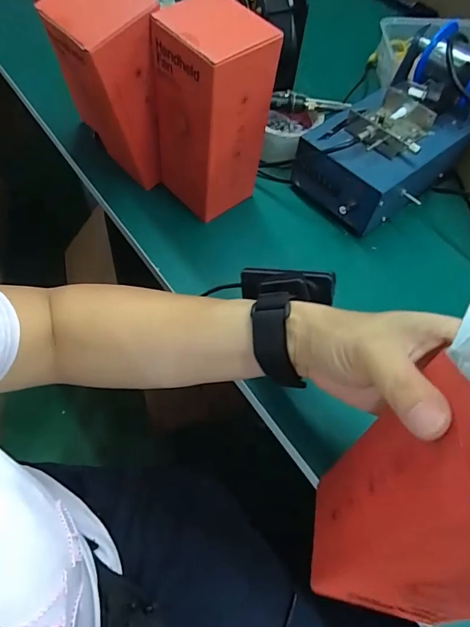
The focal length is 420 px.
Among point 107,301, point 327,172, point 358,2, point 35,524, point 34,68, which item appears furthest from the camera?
point 34,68

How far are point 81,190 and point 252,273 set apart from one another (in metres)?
1.222

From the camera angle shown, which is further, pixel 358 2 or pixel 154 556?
pixel 358 2

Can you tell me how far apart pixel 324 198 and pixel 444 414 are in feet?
1.133

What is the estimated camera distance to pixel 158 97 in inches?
15.17

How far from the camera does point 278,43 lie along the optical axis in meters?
0.339

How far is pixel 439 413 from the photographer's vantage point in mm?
178

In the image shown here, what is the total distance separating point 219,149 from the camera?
0.398 meters

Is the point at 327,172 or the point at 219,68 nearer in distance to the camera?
the point at 219,68

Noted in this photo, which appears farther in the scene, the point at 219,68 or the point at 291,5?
the point at 291,5

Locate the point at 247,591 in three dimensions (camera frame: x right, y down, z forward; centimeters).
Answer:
(1.1, 28.0, 42.3)

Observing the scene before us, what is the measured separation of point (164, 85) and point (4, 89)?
98.2 centimetres

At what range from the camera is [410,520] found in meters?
0.196

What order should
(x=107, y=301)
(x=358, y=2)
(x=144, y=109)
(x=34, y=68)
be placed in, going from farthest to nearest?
(x=34, y=68) > (x=358, y=2) > (x=144, y=109) > (x=107, y=301)

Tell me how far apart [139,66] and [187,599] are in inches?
19.69

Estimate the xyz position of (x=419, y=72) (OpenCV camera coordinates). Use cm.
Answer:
(20.1, -26.3, 46.9)

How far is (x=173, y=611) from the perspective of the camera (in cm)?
39.7

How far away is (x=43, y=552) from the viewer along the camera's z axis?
7.91 inches

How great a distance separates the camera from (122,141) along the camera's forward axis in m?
0.454

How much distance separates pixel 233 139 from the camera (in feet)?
1.299

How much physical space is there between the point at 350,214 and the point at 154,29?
0.838ft

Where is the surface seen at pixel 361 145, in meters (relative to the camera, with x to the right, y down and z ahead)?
(0.131, -0.174, 0.442)

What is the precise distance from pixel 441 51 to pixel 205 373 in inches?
16.43
